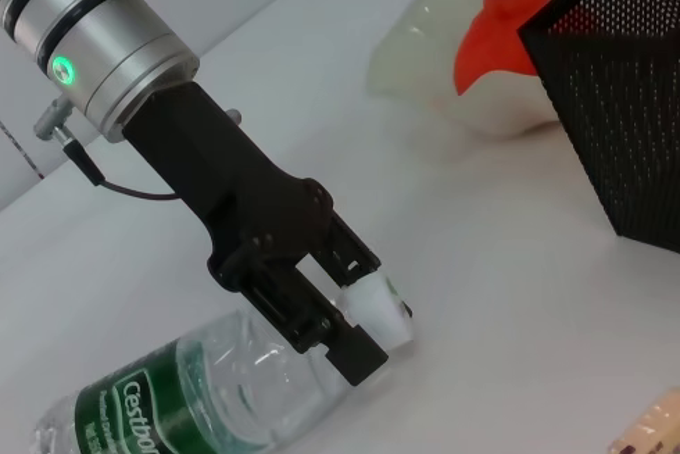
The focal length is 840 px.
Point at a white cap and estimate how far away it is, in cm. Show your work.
Position in the image: (382, 311)
Edge pixels: (357, 284), (400, 346)
Span in the image = sqrt((400 - 357)^2 + (346 - 284)^2) = 75 px
Real span ≈ 3.1 cm
Depth = focal length * real span / span in the image = 840 * 3.1 / 75 = 34.7 cm
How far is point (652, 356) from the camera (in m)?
0.31
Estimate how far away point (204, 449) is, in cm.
35.6
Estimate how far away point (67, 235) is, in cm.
74.5
